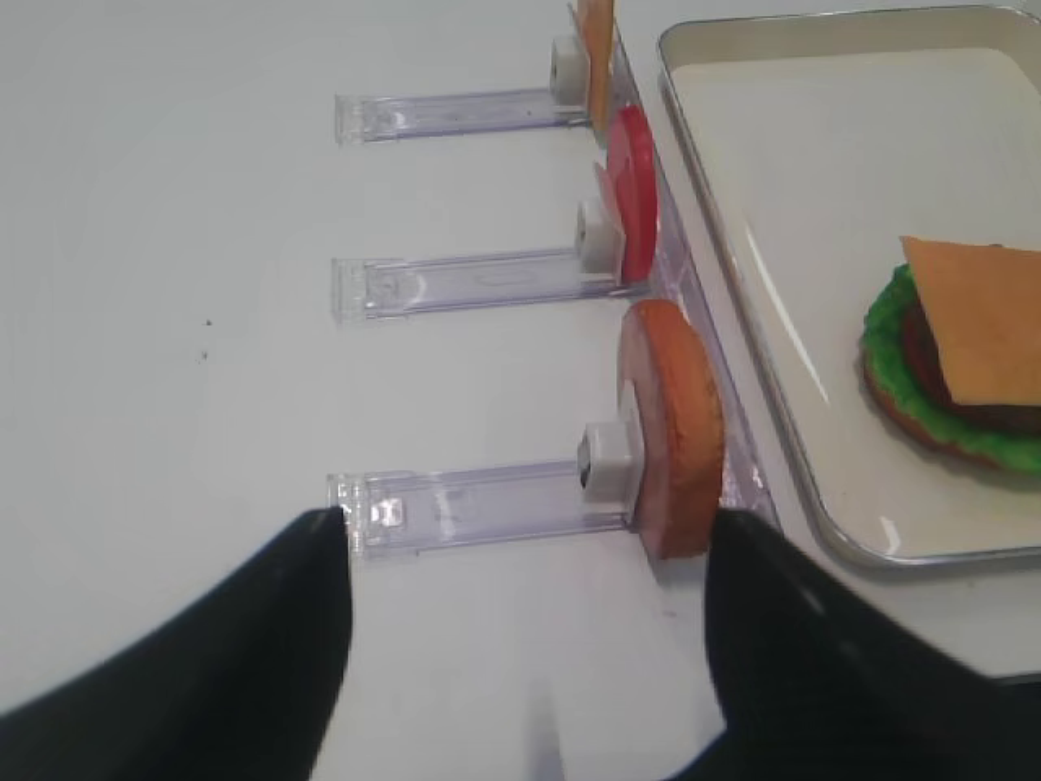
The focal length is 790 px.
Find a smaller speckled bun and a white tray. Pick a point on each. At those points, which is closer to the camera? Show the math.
Smaller speckled bun: pixel (662, 357), depth ~ 25.9 cm
White tray: pixel (840, 134), depth ~ 47.4 cm
Comparison: 25.9 < 47.4
Closer to the camera: smaller speckled bun
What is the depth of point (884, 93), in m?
0.491
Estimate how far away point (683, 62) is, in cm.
52.1
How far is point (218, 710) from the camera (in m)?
0.072
